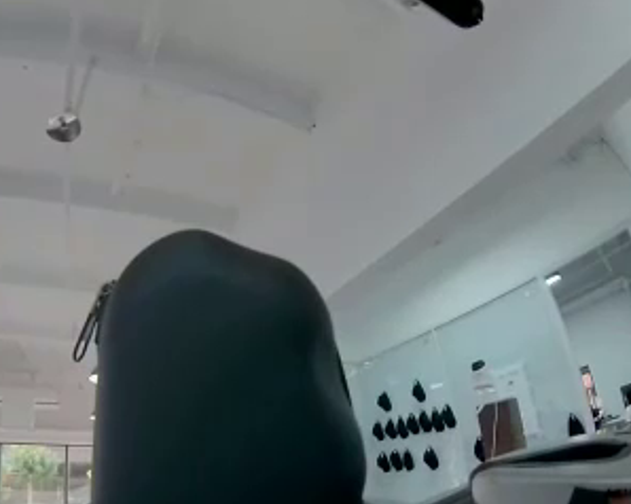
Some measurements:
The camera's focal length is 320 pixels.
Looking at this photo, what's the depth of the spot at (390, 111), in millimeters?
The depth is 2171 mm.
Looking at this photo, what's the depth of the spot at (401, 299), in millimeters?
The depth is 4313 mm.
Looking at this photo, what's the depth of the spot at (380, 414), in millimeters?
The depth is 4049 mm.
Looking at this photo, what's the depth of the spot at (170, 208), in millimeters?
The depth is 3463 mm.
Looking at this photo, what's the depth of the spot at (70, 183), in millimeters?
The depth is 2765 mm.
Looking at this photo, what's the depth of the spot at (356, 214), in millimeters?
The depth is 2212 mm.
